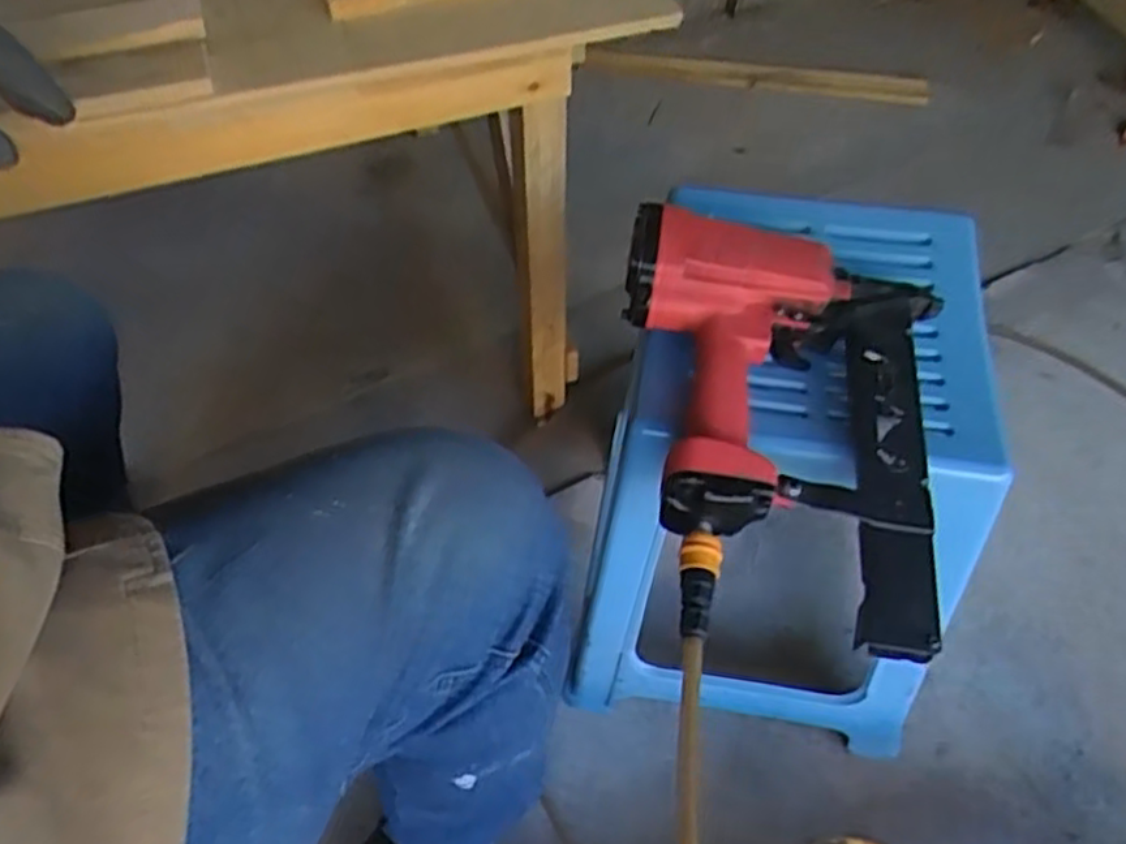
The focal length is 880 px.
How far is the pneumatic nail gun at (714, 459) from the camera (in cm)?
59.3
